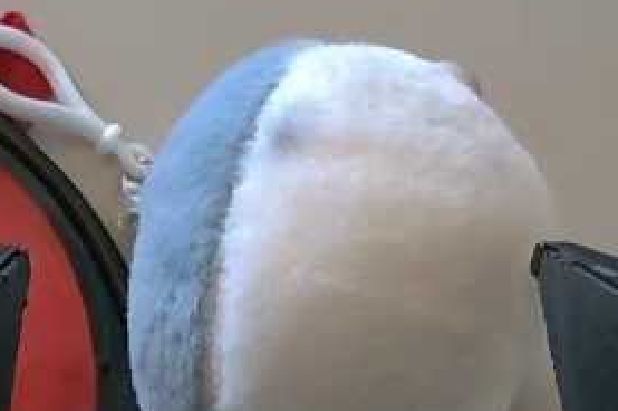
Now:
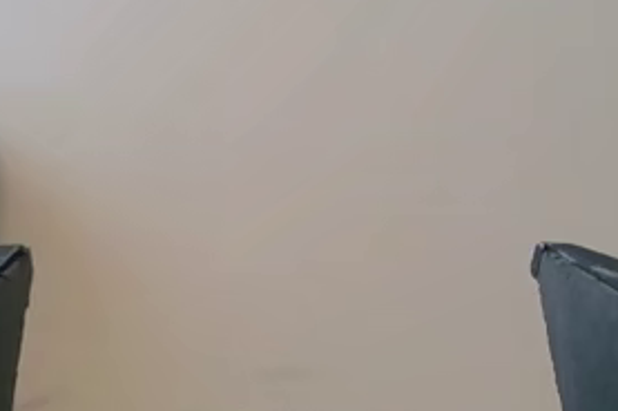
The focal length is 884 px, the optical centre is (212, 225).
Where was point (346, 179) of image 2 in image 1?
out of view
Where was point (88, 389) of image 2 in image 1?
out of view
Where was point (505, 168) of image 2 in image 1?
out of view
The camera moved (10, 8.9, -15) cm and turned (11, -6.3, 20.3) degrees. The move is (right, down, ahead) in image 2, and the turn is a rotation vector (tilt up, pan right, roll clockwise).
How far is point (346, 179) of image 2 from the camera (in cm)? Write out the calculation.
Same point in image 1: out of view, so can't triangulate
Depth by eye ≈ 28.1 cm
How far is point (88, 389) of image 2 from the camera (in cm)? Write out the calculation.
Same point in image 1: out of view, so can't triangulate
Depth by eye ≈ 24.4 cm
